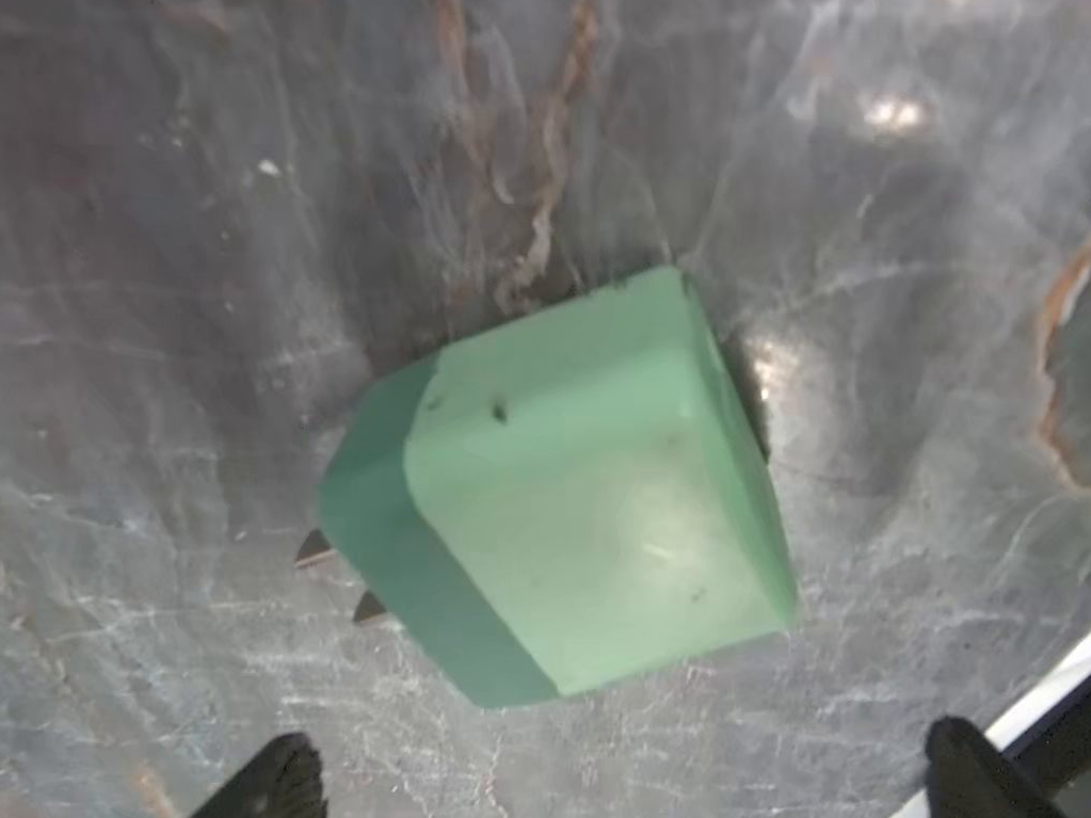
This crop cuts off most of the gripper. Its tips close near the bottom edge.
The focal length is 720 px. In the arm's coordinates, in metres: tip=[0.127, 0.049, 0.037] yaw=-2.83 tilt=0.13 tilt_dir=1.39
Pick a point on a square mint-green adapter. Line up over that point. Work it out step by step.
Square mint-green adapter: at (544, 490)
Spot straight below the gripper: (634, 584)
Offset right in the picture ≈ -0.010 m
Offset up in the picture ≈ 0.044 m
Picture right, in the arm's axes = (cos(yaw), sin(yaw)) = (cos(-2.83), sin(-2.83)) = (-0.952, -0.307)
Picture up, in the arm's axes = (-sin(yaw), cos(yaw)) = (0.307, -0.952)
Move = offset right · picture right + offset up · picture up = -0.010 · (-0.952, -0.307) + 0.044 · (0.307, -0.952) = (0.023, -0.039) m
Target = tip + move = (0.127, 0.049) + (0.023, -0.039) = (0.150, 0.010) m
Length of the move = √(0.023² + (-0.039)²) = 0.045 m
Already lined up (within 0.02 m)? 0.045 ≥ 0.02, so no
